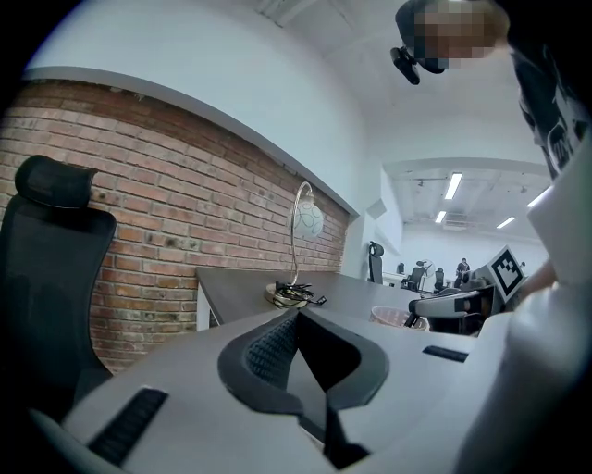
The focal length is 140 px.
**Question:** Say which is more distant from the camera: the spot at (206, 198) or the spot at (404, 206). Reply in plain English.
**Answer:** In this photo, of the spot at (206, 198) and the spot at (404, 206), the more distant one is the spot at (404, 206).

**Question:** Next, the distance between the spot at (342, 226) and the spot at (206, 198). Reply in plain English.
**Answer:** The straight-line distance between the spot at (342, 226) and the spot at (206, 198) is 1.324 meters.

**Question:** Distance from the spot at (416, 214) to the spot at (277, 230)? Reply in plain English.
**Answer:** Between the spot at (277, 230) and the spot at (416, 214), the distance is 5.824 meters.

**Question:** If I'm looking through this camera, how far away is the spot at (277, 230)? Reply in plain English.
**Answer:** The estimated depth of the spot at (277, 230) from the camera is 0.883 meters.

